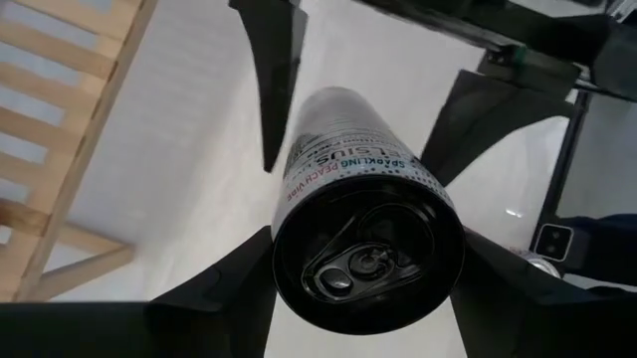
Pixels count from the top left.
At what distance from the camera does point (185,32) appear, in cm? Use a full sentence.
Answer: The camera is separated from point (185,32) by 38.1 cm.
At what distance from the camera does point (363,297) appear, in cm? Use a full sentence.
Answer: The camera is separated from point (363,297) by 9.2 cm.
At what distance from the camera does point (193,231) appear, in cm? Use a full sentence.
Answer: The camera is separated from point (193,231) by 37.5 cm.
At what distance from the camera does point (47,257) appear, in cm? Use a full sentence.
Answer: The camera is separated from point (47,257) by 21.3 cm.
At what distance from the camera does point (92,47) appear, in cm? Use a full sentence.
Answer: The camera is separated from point (92,47) by 21.0 cm.
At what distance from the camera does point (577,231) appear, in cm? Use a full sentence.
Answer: The camera is separated from point (577,231) by 37.8 cm.
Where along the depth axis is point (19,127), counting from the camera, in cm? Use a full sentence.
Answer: The depth of point (19,127) is 20.1 cm.
